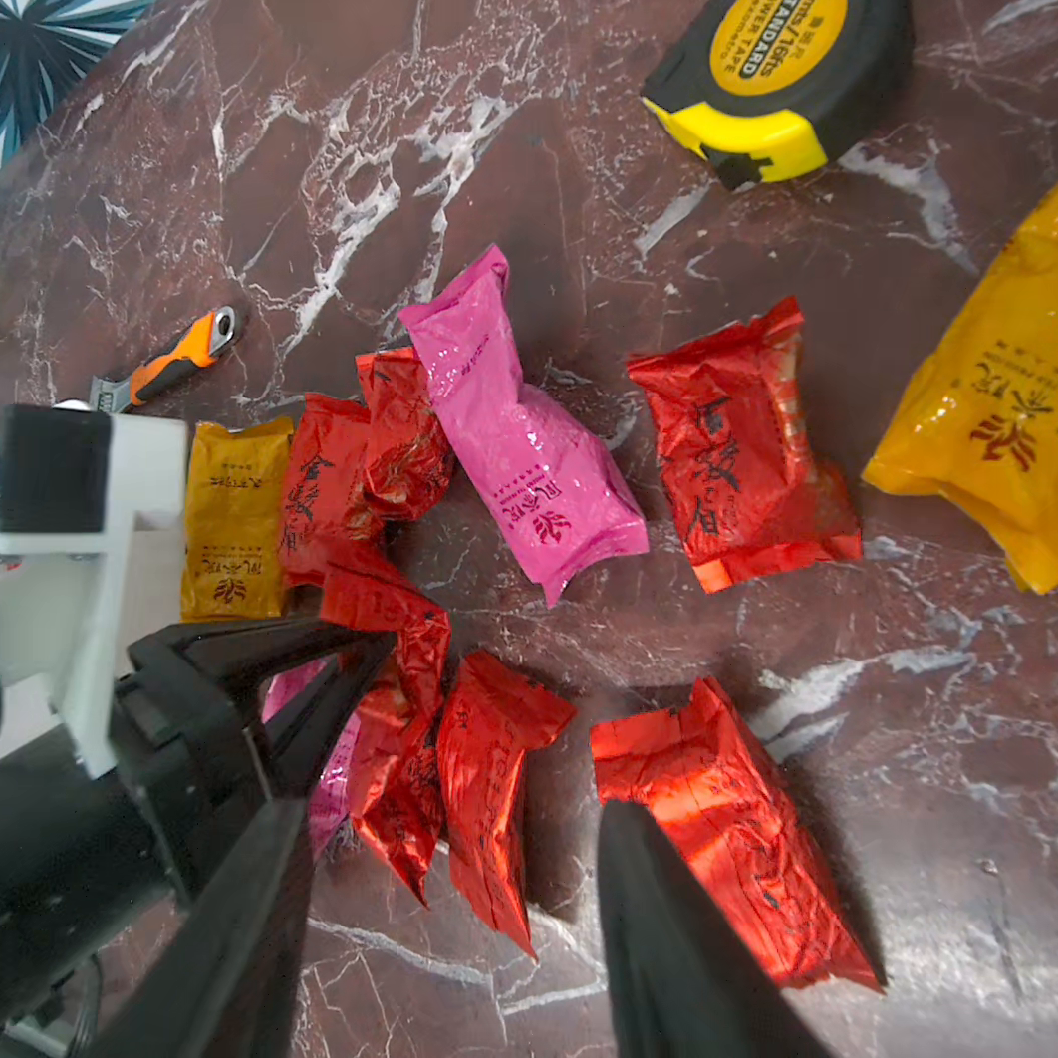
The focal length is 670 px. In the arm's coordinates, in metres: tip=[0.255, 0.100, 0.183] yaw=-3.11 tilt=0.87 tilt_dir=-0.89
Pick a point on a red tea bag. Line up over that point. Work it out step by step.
Red tea bag: at (397, 623)
Where the gripper would land: (730, 700)
Gap right in the picture ≈ -0.120 m
Gap up in the picture ≈ 0.020 m
Picture right, in the arm's axes = (cos(yaw), sin(yaw)) = (cos(-3.11), sin(-3.11)) = (-1.000, -0.032)
Picture up, in the arm's axes = (-sin(yaw), cos(yaw)) = (0.032, -1.000)
Move = gap right · picture right + gap up · picture up = -0.120 · (-1.000, -0.032) + 0.020 · (0.032, -1.000) = (0.121, -0.016) m
Goal = tip + move = (0.255, 0.100) + (0.121, -0.016) = (0.376, 0.084) m
Length of the move = √(0.121² + (-0.016)²) = 0.122 m
Lined up before moving (within 0.02 m)? 0.122 ≥ 0.02, so no
